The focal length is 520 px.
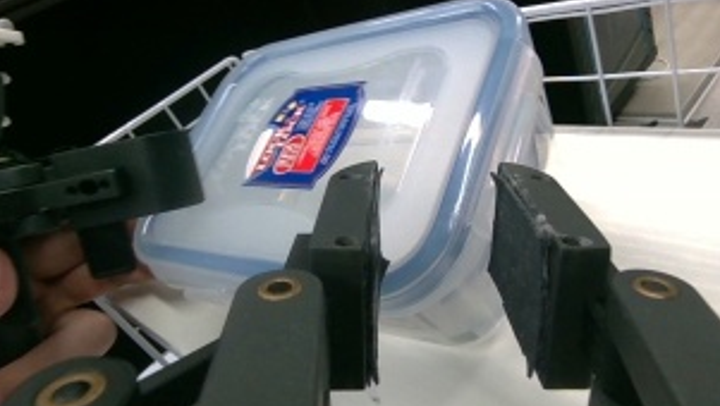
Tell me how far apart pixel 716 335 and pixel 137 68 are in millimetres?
1209

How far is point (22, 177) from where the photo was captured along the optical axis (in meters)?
0.15

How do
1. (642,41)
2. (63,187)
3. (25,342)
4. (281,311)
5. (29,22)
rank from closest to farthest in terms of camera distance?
(281,311)
(63,187)
(25,342)
(29,22)
(642,41)

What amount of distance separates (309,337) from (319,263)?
1.9 centimetres

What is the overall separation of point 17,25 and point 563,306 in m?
1.15

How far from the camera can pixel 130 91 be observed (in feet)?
3.66

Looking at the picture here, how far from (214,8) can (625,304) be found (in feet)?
4.20

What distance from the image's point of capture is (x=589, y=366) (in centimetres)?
7.8

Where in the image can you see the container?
(381,130)

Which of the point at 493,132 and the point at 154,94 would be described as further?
the point at 154,94

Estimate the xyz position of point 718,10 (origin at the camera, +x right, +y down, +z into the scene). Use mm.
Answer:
(1523, -818, 2044)

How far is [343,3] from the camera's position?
4.650ft

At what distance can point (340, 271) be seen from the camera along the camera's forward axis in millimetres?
78

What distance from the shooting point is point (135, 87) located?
112.2 centimetres

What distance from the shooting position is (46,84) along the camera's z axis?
3.339 feet

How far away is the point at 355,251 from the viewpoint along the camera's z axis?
7.8 centimetres

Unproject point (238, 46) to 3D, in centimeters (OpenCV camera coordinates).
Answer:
(-28.8, -37.5, 126.1)

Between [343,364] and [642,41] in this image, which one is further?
[642,41]
